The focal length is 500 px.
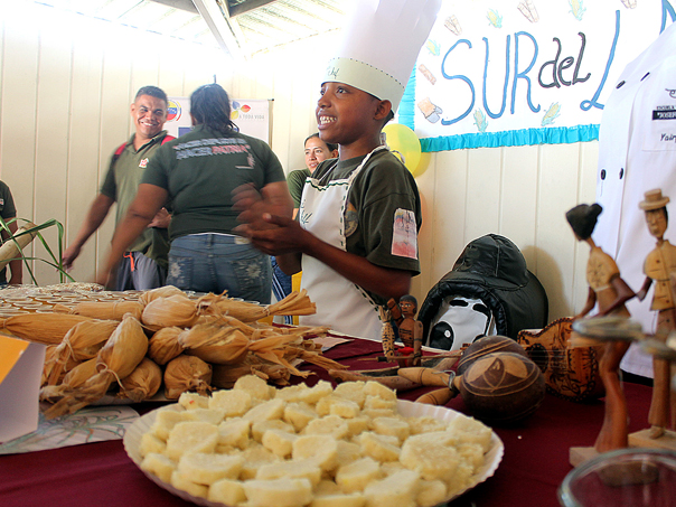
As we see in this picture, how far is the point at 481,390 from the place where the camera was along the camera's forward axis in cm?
59

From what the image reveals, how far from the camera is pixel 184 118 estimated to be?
4033mm

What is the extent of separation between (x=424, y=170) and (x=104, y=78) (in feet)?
8.66

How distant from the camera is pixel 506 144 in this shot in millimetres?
2870

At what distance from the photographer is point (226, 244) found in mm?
1864

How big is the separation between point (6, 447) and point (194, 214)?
1.41 m

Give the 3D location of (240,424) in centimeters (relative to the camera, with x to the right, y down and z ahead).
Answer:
(-10, 17, 50)

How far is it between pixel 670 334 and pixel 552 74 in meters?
2.67

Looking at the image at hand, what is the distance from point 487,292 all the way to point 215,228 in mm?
1265

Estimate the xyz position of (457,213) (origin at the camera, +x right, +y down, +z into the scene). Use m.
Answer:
(0.78, -0.26, 3.21)

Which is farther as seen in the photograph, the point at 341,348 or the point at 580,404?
the point at 341,348

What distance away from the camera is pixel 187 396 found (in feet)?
1.95

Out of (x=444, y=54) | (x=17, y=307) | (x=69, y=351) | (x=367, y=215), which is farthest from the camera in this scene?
(x=444, y=54)

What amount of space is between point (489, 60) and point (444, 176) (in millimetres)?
745

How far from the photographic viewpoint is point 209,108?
199 cm

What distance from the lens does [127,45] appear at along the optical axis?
4.02 meters

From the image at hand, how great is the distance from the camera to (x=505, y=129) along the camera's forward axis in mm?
2856

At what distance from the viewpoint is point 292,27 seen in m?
4.09

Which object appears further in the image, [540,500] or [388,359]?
[388,359]

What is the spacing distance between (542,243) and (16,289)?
8.16 ft

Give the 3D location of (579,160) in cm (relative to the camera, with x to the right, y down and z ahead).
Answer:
(127, -49, 259)

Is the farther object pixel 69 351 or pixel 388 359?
pixel 388 359

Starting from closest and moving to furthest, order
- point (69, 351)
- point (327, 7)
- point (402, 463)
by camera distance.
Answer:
point (402, 463) → point (69, 351) → point (327, 7)
